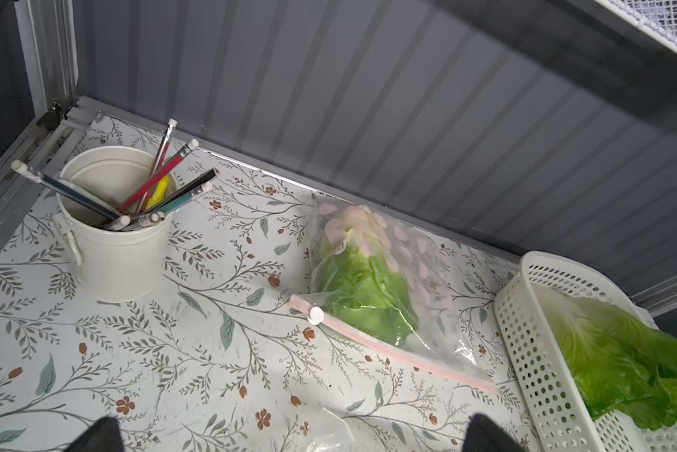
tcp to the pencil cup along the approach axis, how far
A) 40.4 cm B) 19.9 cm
B
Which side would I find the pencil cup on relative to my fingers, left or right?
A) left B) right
A
